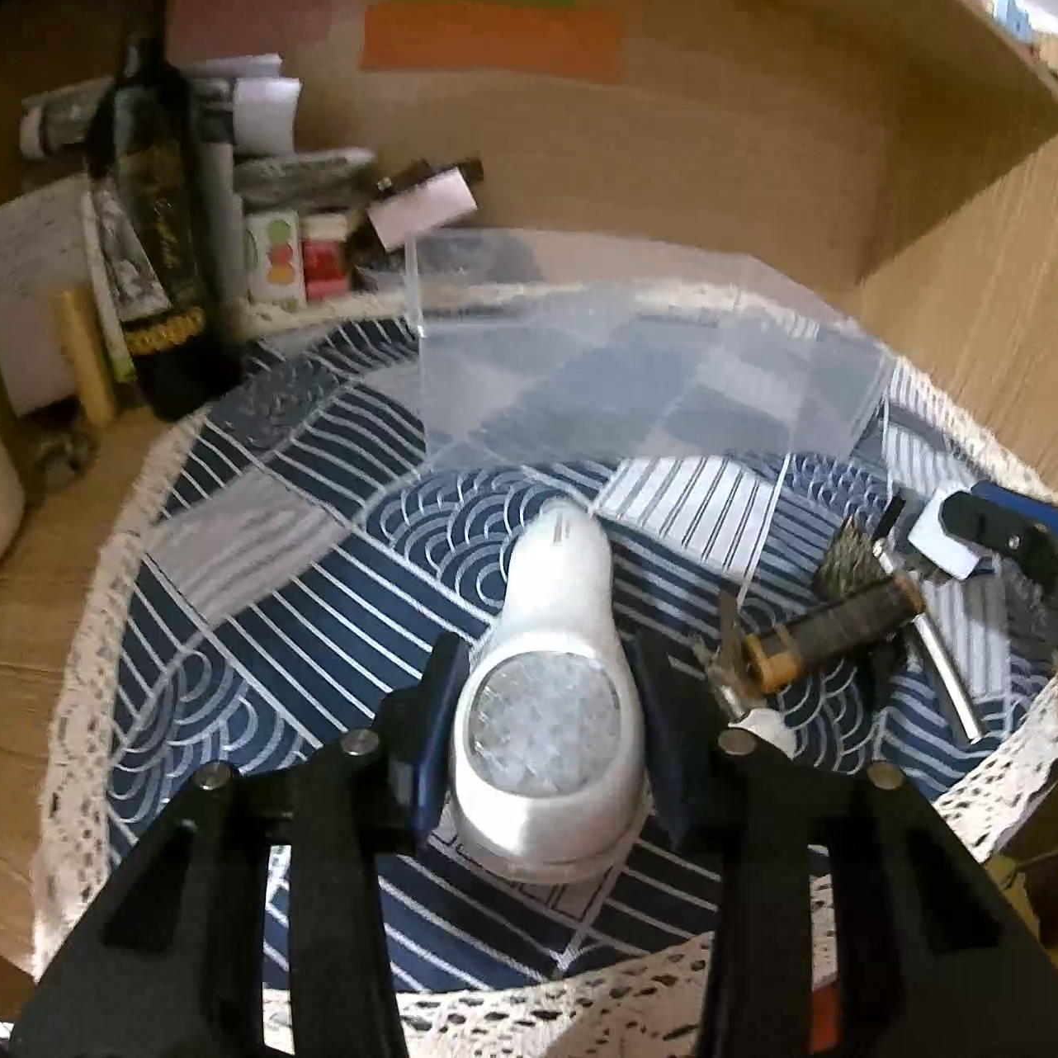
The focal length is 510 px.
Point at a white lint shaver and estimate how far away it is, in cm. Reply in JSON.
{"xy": [550, 646], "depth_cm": 10.2}
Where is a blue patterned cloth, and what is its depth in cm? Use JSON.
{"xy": [286, 498], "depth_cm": 19.9}
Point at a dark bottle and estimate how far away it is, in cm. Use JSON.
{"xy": [162, 233], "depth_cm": 17.0}
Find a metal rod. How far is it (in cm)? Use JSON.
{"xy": [947, 671], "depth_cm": 15.3}
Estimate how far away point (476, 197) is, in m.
0.359
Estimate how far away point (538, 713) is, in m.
0.090
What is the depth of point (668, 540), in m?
0.209
